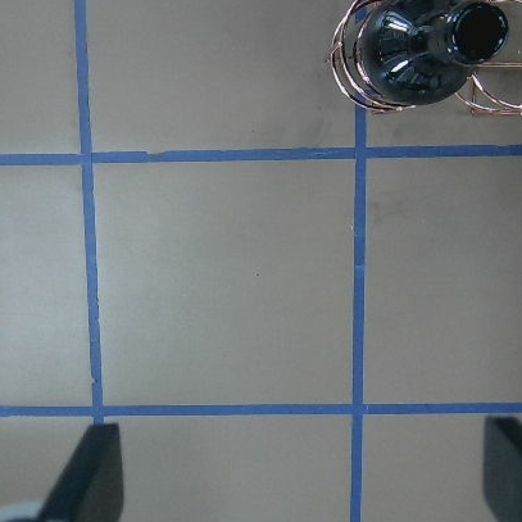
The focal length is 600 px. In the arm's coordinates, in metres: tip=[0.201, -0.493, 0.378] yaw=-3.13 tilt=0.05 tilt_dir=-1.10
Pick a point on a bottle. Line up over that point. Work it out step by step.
Bottle: at (423, 40)
Where the gripper would land: (278, 249)
Offset right in the picture ≈ 0.081 m
Offset up in the picture ≈ 0.140 m
Picture right, in the arm's axes = (cos(yaw), sin(yaw)) = (cos(-3.13), sin(-3.13)) = (-1.000, -0.012)
Picture up, in the arm's axes = (-sin(yaw), cos(yaw)) = (0.012, -1.000)
Move = offset right × picture right + offset up × picture up = 0.081 × (-1.000, -0.012) + 0.140 × (0.012, -1.000) = (-0.079, -0.141) m
New position = tip + move = (0.201, -0.493) + (-0.079, -0.141) = (0.122, -0.634) m
Distance to move = √((-0.079)² + (-0.141)²) = 0.162 m
Lined up already (within 0.02 m)? 0.162 ≥ 0.02, so no
